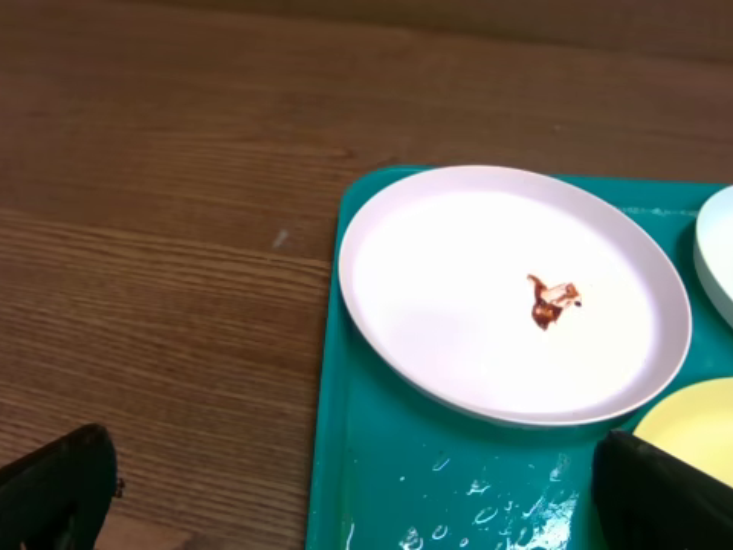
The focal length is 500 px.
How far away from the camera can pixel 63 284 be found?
0.914 feet

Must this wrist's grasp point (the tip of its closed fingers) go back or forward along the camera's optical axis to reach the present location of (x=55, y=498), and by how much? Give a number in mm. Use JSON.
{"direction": "back", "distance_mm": 19}

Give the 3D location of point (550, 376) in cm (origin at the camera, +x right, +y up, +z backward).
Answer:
(9.0, -5.0, -24.5)

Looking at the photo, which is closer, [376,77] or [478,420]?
[478,420]

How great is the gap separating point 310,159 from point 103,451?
0.31 metres

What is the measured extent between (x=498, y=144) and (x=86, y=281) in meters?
0.31

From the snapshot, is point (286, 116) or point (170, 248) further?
point (286, 116)

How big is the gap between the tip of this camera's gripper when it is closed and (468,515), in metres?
0.13

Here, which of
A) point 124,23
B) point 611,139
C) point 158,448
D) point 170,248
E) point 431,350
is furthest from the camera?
point 124,23

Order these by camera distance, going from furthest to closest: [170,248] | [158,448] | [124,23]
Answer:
[124,23] > [170,248] > [158,448]

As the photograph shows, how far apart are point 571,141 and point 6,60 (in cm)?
52.4

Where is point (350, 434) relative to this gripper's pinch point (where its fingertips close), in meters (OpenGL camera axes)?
(-0.004, -0.038, -0.129)

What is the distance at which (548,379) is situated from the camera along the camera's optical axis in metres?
0.24

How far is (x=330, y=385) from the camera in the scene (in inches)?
8.96

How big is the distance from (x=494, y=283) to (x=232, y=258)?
15.5 centimetres

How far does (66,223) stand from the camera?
1.029ft

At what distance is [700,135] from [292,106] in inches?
13.56

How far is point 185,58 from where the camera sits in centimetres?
47.9

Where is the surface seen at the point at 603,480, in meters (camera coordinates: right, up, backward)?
(0.045, -0.039, -0.094)

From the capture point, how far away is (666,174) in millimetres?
377

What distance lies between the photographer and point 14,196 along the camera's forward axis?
32.9 cm

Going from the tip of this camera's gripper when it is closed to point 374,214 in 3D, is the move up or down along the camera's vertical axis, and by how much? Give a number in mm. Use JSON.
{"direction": "up", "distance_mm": 70}

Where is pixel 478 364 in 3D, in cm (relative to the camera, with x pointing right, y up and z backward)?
(5.6, -4.5, -24.9)

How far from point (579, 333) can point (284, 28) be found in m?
0.46

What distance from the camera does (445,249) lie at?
0.30 metres

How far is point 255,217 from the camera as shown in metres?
0.33

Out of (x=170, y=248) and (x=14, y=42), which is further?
(x=14, y=42)
